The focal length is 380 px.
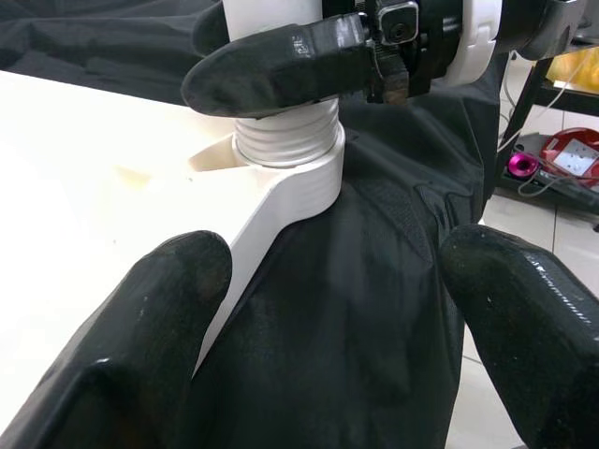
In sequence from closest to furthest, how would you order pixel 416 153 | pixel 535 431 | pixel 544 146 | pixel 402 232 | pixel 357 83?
pixel 535 431
pixel 357 83
pixel 402 232
pixel 416 153
pixel 544 146

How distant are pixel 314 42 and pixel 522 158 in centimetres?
101.4

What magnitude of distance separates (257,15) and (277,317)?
0.108 meters

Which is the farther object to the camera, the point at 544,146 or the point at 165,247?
the point at 544,146

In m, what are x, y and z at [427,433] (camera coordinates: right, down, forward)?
(0.040, 0.066, 0.118)

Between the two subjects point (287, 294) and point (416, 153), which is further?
point (416, 153)

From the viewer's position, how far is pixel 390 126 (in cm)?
21.7

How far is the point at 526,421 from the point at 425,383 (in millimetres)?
64

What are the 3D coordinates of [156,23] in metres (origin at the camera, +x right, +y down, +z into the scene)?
(-0.111, -0.154, 0.292)

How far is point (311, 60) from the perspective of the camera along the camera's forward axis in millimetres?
117

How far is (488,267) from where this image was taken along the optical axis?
0.080 metres

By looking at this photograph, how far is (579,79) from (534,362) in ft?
3.177

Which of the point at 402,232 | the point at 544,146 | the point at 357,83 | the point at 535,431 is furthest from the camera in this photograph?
the point at 544,146

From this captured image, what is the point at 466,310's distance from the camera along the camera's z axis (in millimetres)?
89

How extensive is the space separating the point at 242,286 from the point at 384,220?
2.76 inches

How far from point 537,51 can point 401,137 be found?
7.9 cm

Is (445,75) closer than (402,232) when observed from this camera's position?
Yes

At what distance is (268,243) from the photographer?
16.2 centimetres

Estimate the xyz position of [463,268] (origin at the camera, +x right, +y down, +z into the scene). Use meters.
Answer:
(0.039, 0.011, 0.089)

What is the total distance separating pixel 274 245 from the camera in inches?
6.54

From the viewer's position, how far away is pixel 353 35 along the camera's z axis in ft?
0.381

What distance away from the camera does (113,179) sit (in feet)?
0.612

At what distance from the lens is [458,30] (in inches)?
4.75
